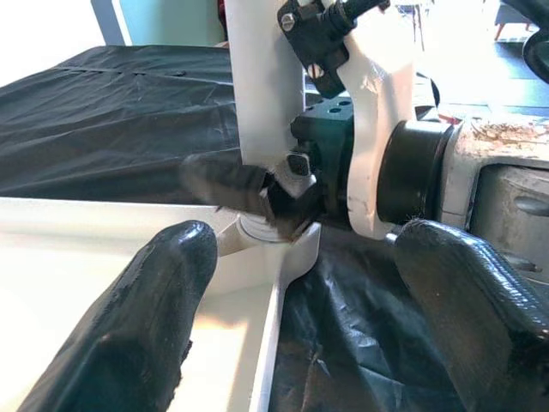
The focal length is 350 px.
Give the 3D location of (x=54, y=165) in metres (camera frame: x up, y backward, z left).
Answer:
(0.041, -0.351, 0.223)

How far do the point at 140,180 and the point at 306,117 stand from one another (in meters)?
0.214

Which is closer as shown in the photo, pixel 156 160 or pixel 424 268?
pixel 424 268

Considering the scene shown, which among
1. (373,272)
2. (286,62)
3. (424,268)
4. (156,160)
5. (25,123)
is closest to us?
(424,268)

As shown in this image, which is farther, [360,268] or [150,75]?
[150,75]

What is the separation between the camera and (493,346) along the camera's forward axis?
64 millimetres

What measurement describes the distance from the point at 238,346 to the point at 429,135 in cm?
13.5

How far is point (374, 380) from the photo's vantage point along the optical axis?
0.578 ft

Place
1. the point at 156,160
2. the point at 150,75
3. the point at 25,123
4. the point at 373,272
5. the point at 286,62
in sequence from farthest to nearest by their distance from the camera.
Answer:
the point at 150,75, the point at 25,123, the point at 156,160, the point at 373,272, the point at 286,62

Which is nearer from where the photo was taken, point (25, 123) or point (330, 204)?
point (330, 204)

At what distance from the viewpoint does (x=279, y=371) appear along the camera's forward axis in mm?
182

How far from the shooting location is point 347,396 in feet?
0.561

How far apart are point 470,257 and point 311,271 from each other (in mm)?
164

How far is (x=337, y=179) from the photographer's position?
15.0 cm

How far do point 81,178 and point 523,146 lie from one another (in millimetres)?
340

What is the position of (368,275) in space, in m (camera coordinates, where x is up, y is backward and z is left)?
(-0.045, -0.225, -0.059)

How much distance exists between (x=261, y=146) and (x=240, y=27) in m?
0.054

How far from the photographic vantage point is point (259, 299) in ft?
0.665

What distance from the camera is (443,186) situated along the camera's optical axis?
12.4 cm

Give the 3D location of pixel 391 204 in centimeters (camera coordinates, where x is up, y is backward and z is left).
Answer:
(0.0, -13.6, -4.4)

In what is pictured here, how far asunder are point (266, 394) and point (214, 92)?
0.403m

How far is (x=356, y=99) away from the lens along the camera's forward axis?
129 millimetres

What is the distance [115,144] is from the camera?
37.7 centimetres
